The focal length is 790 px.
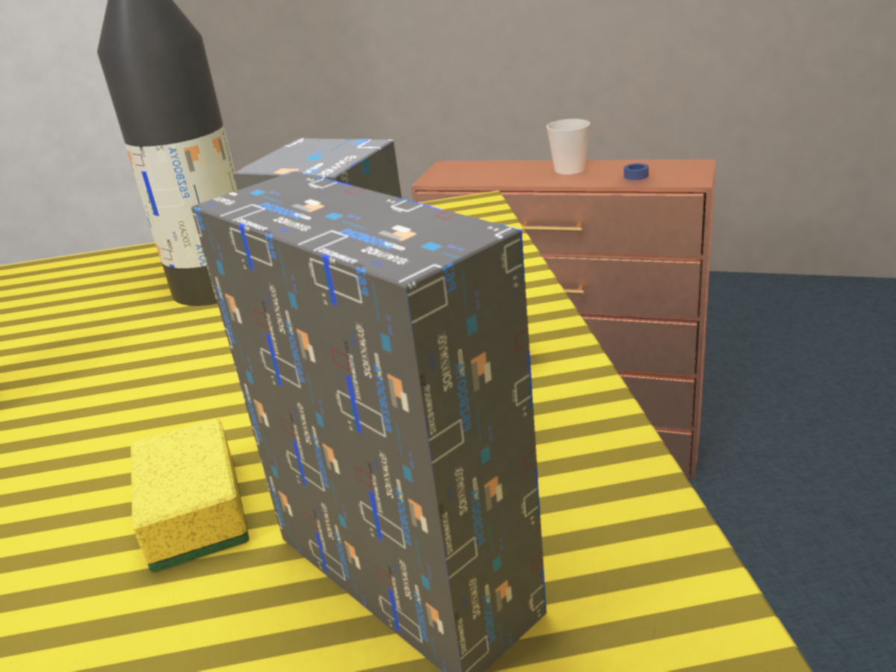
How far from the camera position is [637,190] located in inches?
62.18

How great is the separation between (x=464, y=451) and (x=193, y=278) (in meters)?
0.51

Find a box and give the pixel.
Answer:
(390, 402)

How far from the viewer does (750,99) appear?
251.9cm

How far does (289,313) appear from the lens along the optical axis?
0.33 metres

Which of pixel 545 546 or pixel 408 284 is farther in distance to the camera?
pixel 545 546

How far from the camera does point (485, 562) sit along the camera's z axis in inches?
13.45

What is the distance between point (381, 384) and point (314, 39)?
2846 mm

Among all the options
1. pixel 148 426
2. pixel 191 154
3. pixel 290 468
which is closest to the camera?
pixel 290 468

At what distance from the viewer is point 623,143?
2714mm

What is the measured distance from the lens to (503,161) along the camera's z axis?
1820 millimetres

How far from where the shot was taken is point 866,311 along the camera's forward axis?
247.4 centimetres

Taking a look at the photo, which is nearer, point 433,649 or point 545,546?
point 433,649

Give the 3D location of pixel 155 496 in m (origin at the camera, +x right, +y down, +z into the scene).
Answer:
(-0.166, 0.091, 0.450)

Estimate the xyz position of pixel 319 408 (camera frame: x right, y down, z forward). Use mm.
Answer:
(-56, 32, 349)

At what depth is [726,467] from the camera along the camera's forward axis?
6.253 ft

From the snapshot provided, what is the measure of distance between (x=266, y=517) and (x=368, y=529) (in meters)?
0.14

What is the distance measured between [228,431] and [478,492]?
295 millimetres
